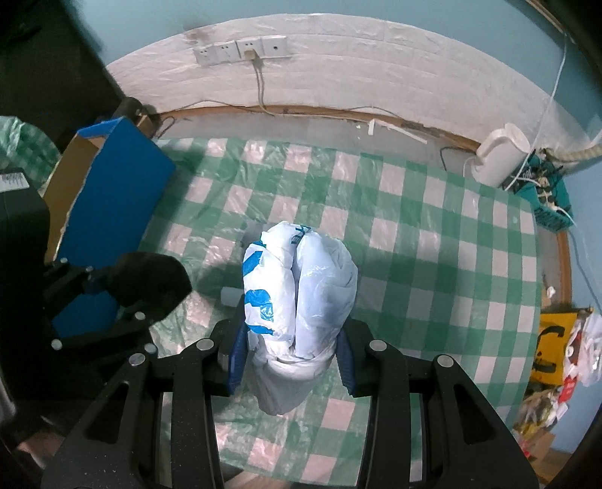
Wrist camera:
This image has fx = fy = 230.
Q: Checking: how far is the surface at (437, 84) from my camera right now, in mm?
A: 489mm.
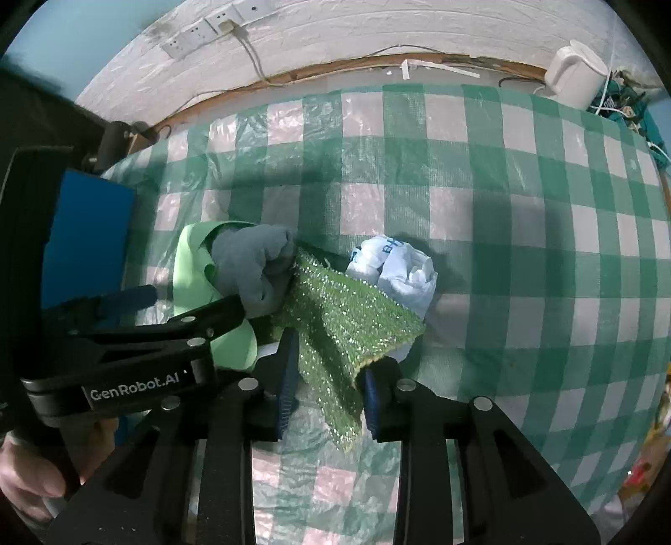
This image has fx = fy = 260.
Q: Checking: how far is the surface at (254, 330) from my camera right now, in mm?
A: 165mm.
